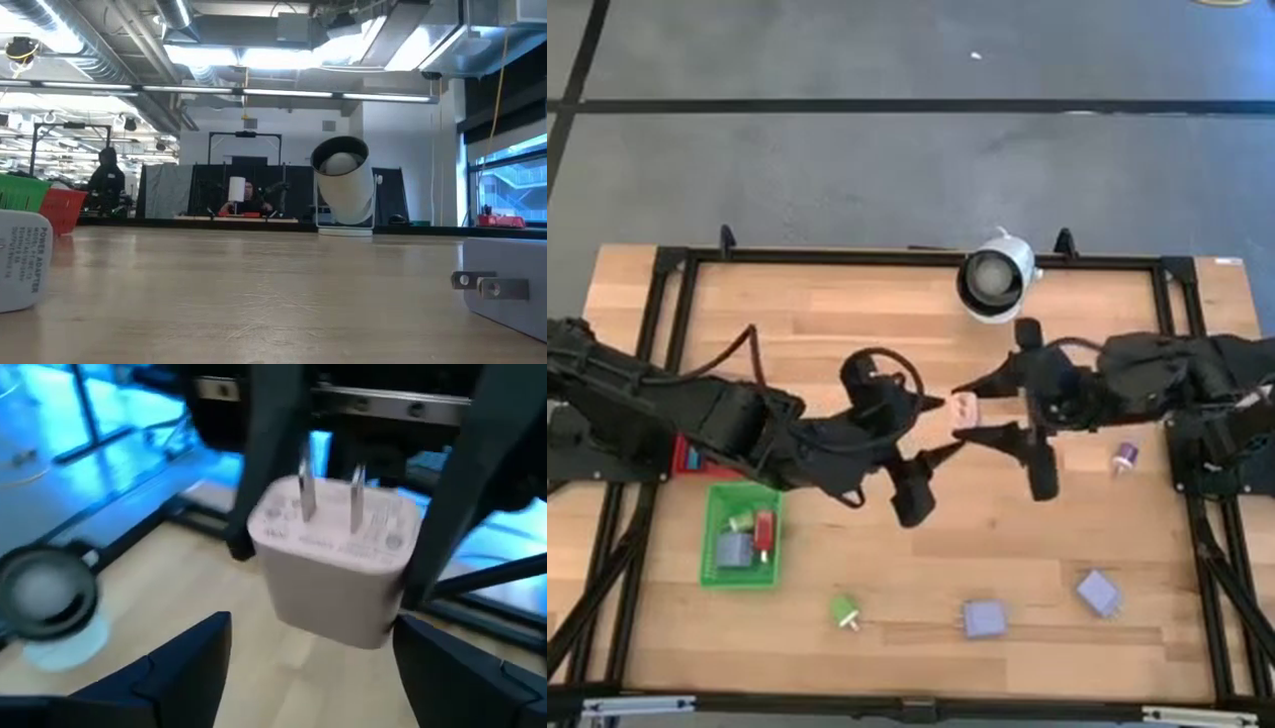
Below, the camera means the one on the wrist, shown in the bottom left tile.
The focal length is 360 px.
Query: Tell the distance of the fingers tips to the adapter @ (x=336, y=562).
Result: approximately 0.030 meters
